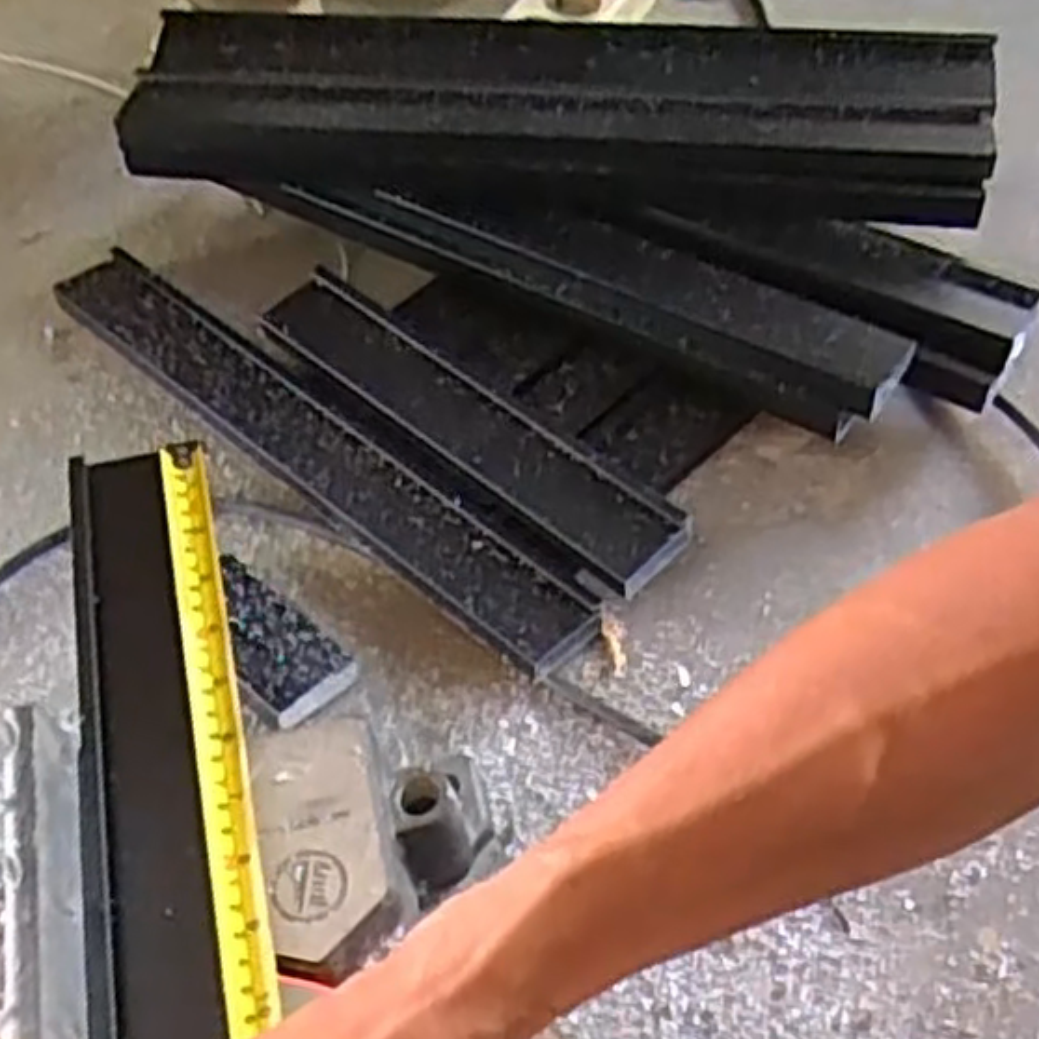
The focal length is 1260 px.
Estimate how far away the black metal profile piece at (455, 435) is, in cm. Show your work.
Edges: (272, 309), (660, 572)
Real size ≈ 23.4 cm
Size in pixels = √((660 - 272)² + (572 - 309)²) = 469 px
Depth = focal length · real size / size in pixels = 1260 · 23.4 / 469 = 62.9 cm
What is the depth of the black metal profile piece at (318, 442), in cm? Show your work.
Edges: (80, 272), (574, 656)
Real size ≈ 32.3 cm
Size in pixels = √((574 - 80)² + (656 - 272)²) = 626 px
Depth = focal length · real size / size in pixels = 1260 · 32.3 / 626 = 65.0 cm
